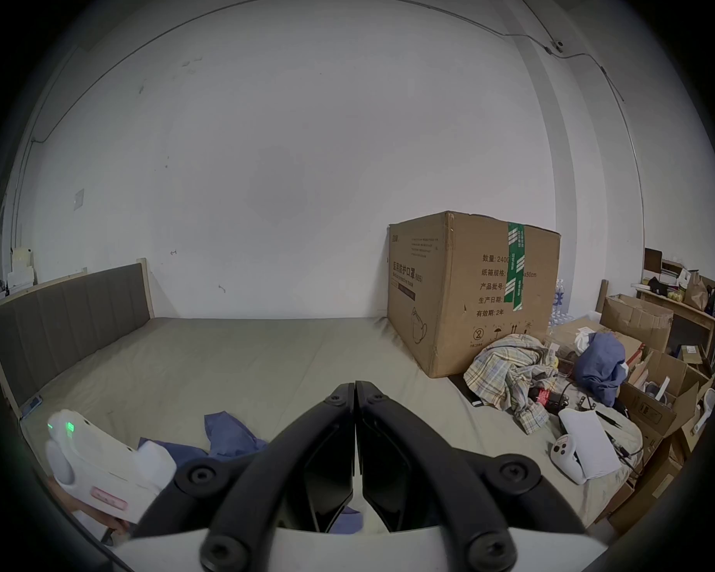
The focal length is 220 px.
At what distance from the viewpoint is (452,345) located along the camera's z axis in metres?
0.61

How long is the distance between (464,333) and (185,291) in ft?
4.66

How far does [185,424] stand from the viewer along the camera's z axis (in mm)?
351

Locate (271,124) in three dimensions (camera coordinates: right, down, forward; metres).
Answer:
(-0.469, -0.885, 0.932)

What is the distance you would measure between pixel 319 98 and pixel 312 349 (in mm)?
1298

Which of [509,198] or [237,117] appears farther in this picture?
[509,198]

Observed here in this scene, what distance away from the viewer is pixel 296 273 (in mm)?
1114

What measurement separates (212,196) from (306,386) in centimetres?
108.6

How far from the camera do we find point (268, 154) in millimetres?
969

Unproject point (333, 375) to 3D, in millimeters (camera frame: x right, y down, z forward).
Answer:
(-75, 276, 636)

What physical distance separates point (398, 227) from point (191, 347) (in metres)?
1.05

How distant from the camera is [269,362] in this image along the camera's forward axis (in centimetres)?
69.2

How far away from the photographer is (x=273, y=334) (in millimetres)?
924

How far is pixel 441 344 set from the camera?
1.989ft

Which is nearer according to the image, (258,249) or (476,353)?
(476,353)

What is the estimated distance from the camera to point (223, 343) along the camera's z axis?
793mm

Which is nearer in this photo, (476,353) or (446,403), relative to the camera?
(446,403)

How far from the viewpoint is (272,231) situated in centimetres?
105.6

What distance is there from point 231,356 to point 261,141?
1.07 m

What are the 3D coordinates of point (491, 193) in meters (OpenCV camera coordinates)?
(0.832, -0.578, 1.126)

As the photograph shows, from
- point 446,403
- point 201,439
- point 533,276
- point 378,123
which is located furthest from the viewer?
point 378,123

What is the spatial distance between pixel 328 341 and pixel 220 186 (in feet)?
3.25

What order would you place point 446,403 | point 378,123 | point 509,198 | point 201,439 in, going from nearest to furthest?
point 201,439
point 446,403
point 378,123
point 509,198
